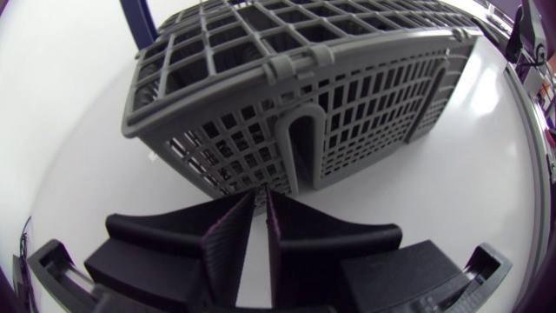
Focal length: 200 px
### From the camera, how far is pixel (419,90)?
102 mm

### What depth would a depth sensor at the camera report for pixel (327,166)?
127 mm

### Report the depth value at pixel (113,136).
249 mm

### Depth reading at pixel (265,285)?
114 mm

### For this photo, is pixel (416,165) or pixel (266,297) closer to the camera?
pixel (266,297)

